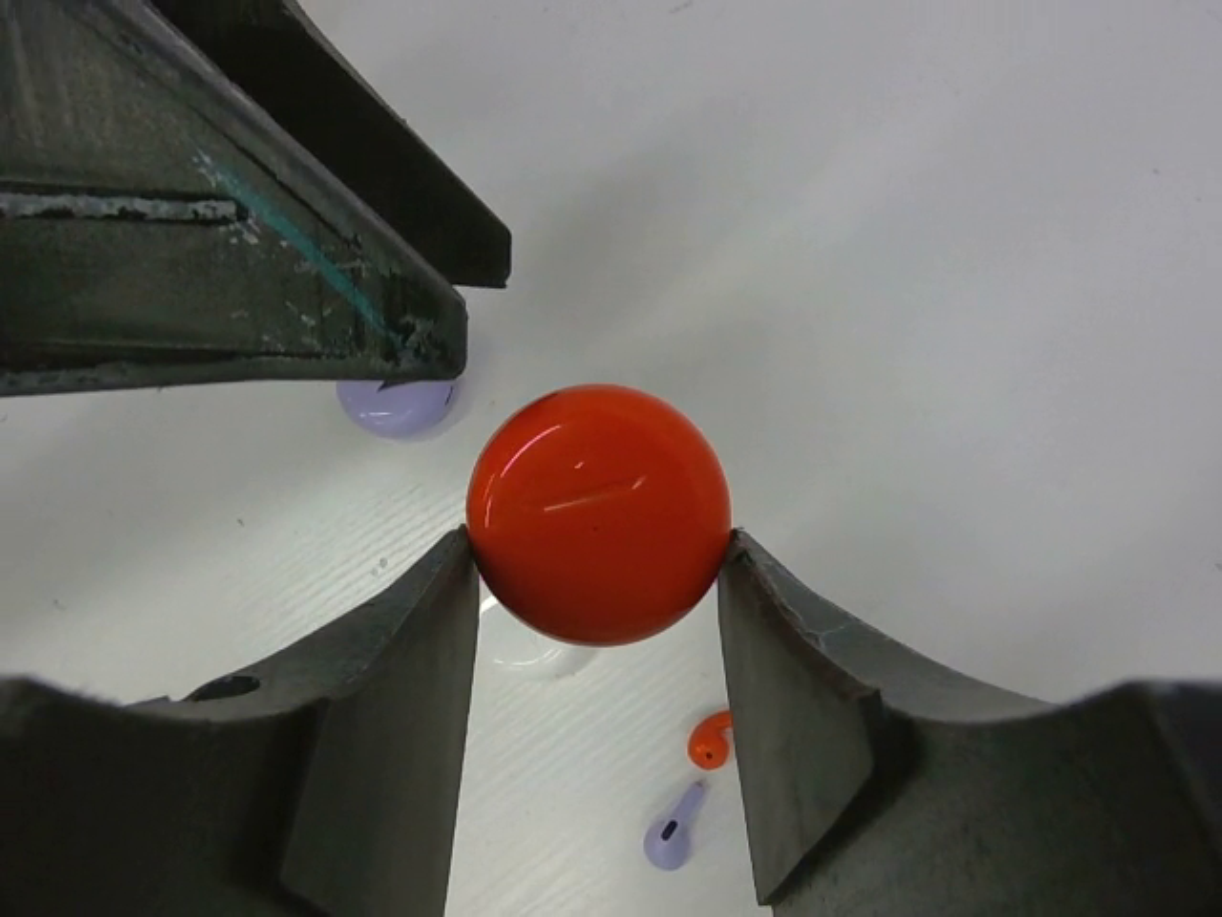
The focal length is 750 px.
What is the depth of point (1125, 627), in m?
0.275
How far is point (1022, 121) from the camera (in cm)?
31.1
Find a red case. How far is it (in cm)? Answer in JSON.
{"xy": [596, 505], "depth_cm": 13.0}
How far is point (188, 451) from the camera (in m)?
0.329
